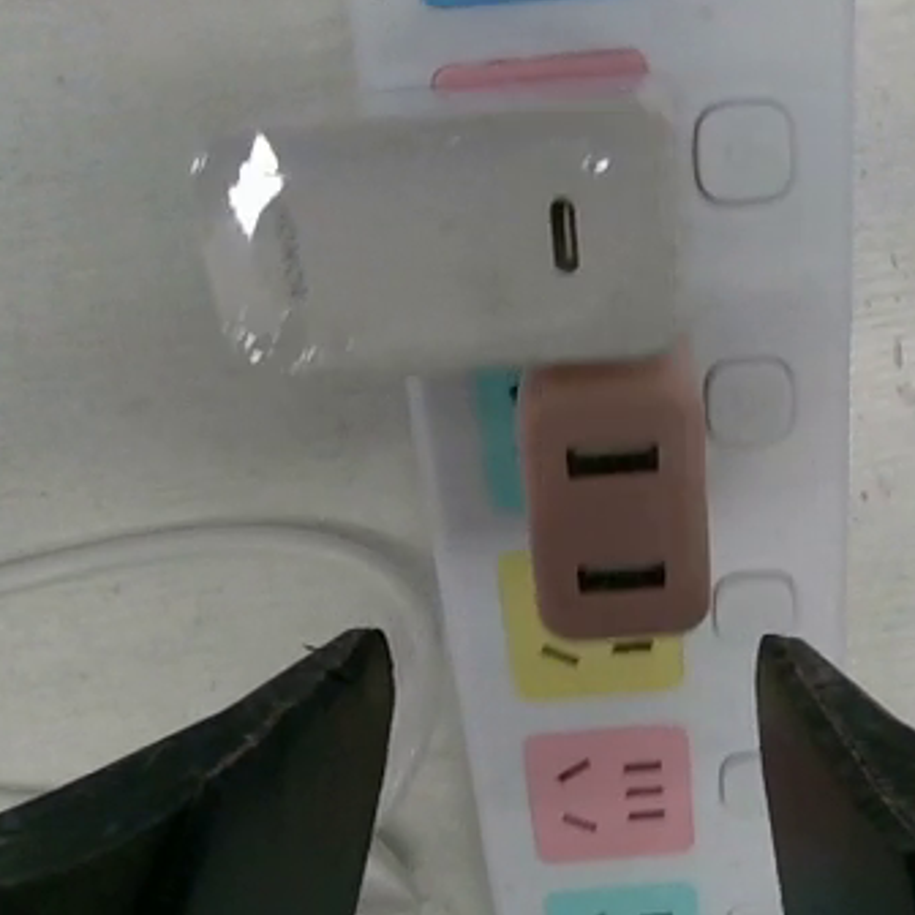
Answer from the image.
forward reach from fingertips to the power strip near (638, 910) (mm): 5
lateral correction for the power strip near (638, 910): right
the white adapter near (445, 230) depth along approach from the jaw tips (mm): 21
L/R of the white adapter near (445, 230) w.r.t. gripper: left
